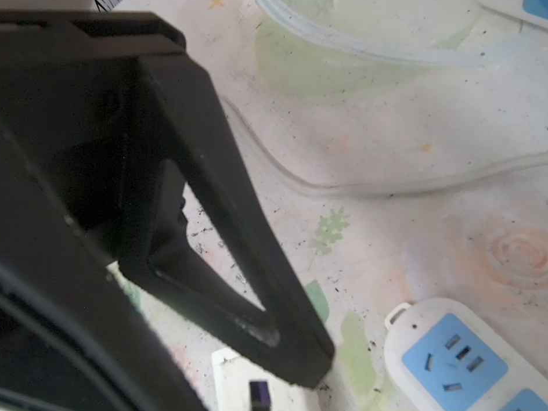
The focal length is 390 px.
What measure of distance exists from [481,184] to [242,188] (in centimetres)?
20.4

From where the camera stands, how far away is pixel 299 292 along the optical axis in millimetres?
98

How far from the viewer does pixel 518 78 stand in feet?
0.899

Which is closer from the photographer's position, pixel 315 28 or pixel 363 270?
pixel 363 270

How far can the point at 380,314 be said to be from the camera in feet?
0.784

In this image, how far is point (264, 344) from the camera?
0.105 m

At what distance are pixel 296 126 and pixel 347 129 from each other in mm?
43

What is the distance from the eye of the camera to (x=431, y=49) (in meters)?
0.311

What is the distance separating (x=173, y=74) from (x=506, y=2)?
27.9 centimetres

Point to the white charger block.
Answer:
[232,402]

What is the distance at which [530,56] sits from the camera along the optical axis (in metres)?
0.277

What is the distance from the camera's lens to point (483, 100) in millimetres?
276

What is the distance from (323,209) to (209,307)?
7.13 inches

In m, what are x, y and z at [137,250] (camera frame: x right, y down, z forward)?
(-0.045, 0.014, 0.126)

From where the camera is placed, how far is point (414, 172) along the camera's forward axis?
0.272 m

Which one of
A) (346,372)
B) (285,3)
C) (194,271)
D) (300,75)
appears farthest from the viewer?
(285,3)

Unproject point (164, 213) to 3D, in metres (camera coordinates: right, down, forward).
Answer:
(-0.035, 0.003, 0.122)

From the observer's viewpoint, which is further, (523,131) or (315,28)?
(315,28)
